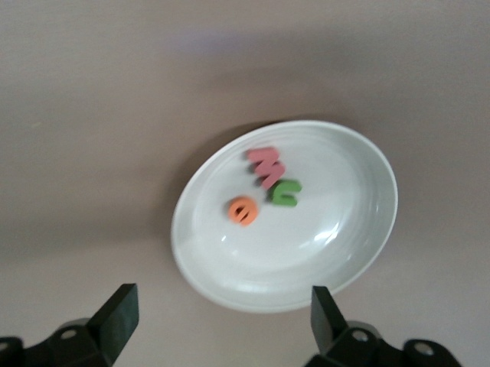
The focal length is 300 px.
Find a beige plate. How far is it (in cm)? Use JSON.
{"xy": [337, 252], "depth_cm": 30.1}
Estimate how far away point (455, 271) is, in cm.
35.7
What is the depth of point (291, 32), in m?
0.207
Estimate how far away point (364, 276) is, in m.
0.335
